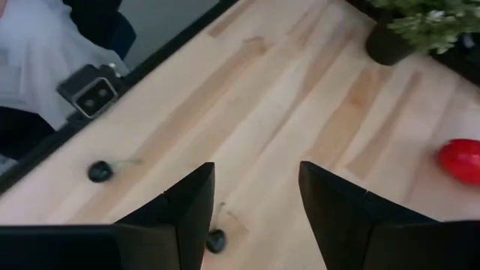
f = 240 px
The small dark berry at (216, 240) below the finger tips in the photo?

Yes.

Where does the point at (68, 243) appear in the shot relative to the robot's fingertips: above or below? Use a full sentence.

The point at (68, 243) appears below the robot's fingertips in the shot.

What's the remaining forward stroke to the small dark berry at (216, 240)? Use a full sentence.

The gripper's remaining advance to be level with the small dark berry at (216, 240) is 4 inches.

